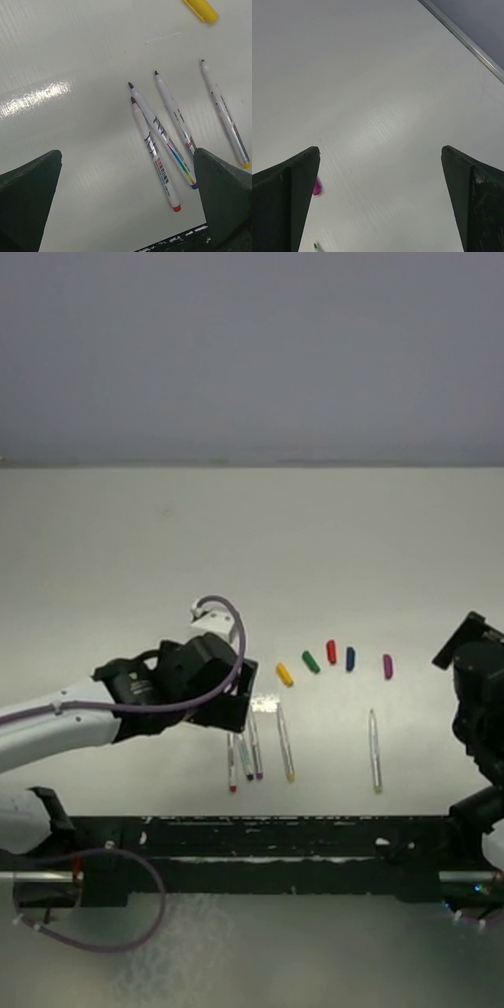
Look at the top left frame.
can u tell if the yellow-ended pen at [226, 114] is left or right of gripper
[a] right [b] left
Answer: [a]
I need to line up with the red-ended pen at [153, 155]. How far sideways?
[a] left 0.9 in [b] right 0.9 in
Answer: [b]
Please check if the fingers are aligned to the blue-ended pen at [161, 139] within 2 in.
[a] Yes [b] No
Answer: [b]
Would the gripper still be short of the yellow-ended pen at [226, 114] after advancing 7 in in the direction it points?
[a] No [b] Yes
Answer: [a]
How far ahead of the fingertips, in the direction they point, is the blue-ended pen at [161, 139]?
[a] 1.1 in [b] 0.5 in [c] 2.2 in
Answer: [c]
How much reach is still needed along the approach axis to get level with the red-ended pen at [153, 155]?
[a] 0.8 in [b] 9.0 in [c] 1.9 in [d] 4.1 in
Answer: [c]
